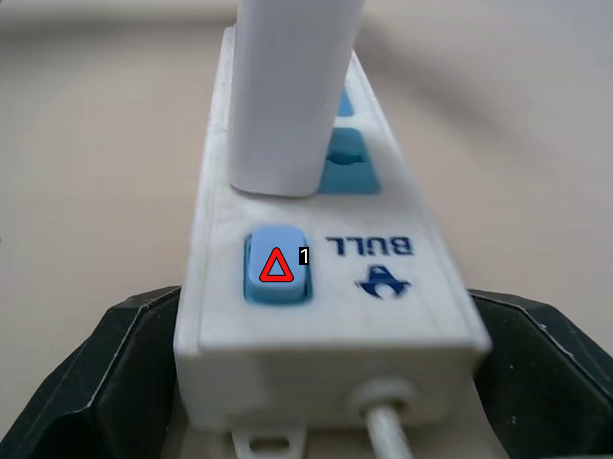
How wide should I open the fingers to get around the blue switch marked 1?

roughly 1.2 centimetres

